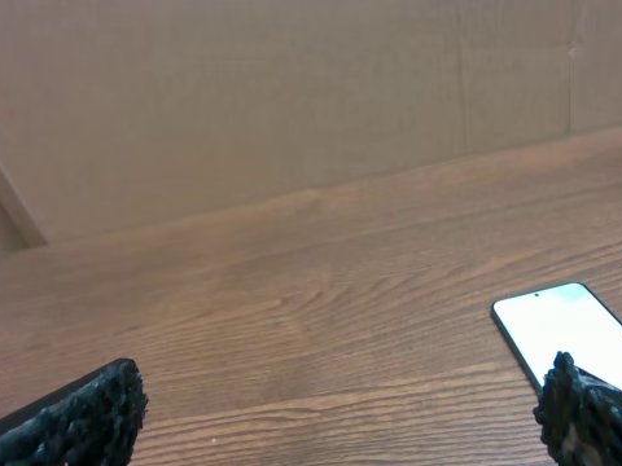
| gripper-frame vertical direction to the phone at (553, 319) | down |
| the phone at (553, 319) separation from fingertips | 26.5 centimetres |
